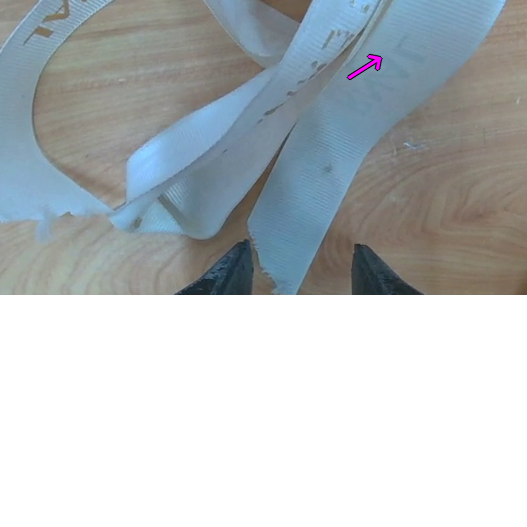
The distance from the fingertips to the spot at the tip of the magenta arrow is 7 centimeters.
